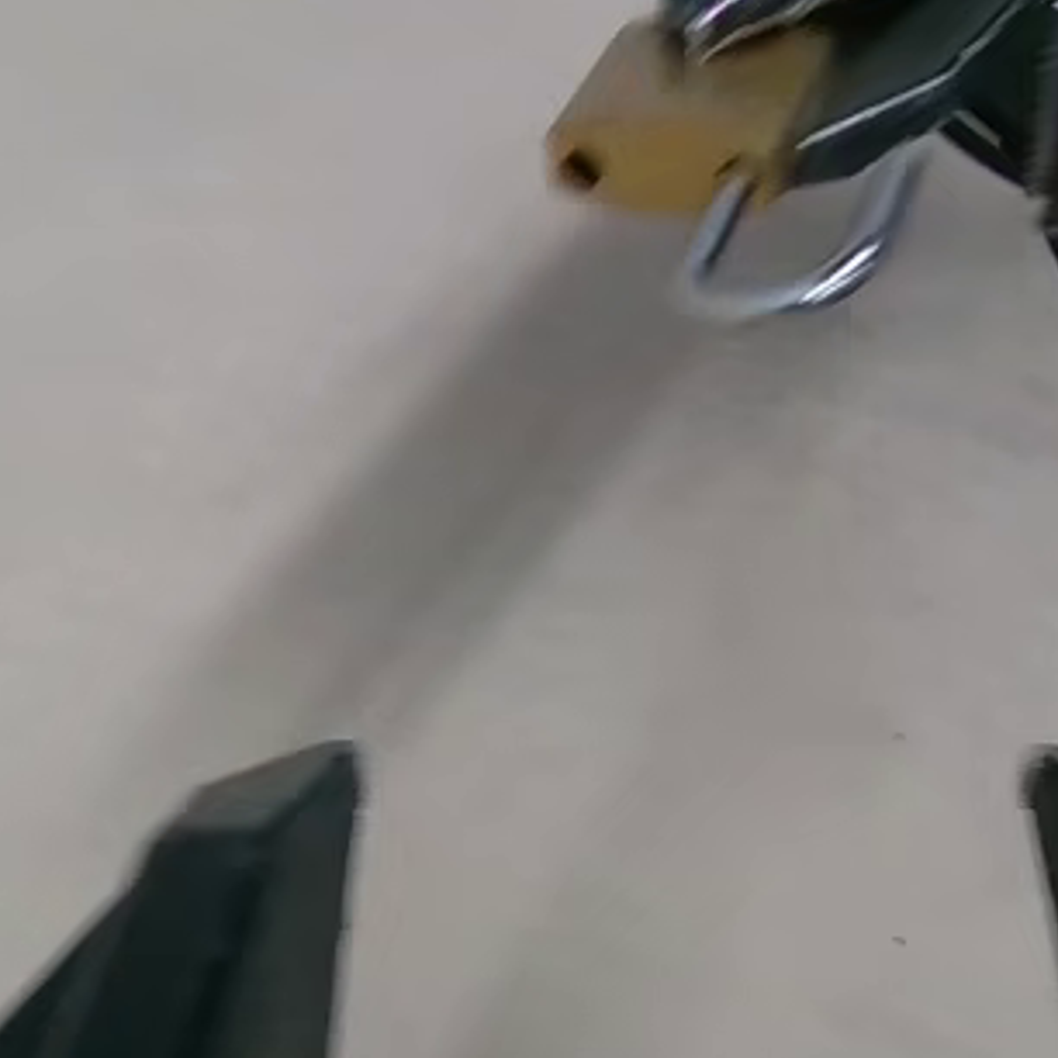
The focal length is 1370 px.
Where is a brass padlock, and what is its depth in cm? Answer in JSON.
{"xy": [662, 129], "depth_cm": 13.0}
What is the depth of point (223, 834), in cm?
7.9
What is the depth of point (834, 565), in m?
0.278
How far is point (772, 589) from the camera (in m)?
0.268
